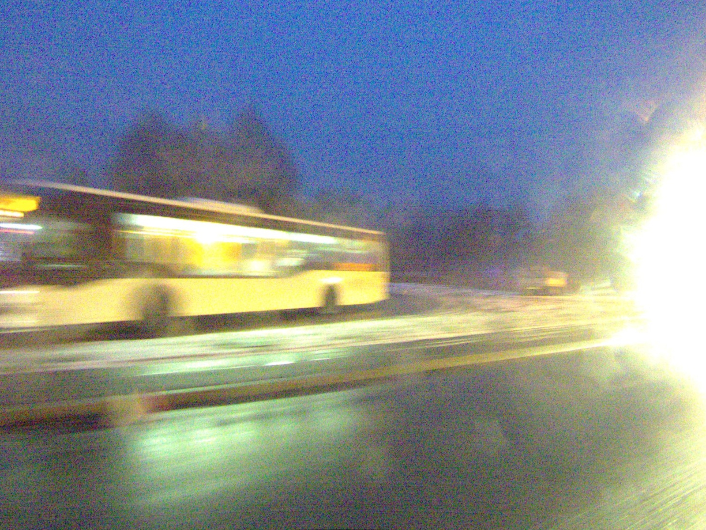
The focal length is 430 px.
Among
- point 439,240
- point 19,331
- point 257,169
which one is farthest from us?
point 439,240

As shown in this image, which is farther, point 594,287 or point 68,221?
point 594,287

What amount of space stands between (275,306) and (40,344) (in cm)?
647

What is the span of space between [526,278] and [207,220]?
19315 mm

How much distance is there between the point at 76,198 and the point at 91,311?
219 cm

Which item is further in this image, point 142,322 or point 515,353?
point 142,322

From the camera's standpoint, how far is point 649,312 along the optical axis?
44.6 feet

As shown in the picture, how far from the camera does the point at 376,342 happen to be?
8.15 m

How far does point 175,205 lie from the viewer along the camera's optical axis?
10.4 meters

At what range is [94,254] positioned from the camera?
29.0 feet

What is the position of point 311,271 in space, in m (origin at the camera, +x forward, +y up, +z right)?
(13.84, -0.22, -1.32)

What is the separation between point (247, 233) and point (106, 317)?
4.18m

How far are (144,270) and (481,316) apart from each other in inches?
327

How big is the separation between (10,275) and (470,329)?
29.9 ft

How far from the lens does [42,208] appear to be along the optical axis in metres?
8.01

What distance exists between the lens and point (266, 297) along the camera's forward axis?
12.4 meters

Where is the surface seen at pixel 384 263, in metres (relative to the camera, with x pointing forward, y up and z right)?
(16.67, 0.06, 1.20)

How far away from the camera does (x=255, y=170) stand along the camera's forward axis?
64.7 ft

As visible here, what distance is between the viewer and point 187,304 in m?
10.5

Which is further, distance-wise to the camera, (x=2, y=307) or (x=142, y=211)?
(x=142, y=211)

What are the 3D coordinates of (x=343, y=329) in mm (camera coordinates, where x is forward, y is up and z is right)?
(8594, -1221, -197)

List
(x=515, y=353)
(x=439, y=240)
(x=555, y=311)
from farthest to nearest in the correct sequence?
(x=439, y=240)
(x=555, y=311)
(x=515, y=353)

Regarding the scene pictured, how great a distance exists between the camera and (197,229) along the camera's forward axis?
10.7 meters
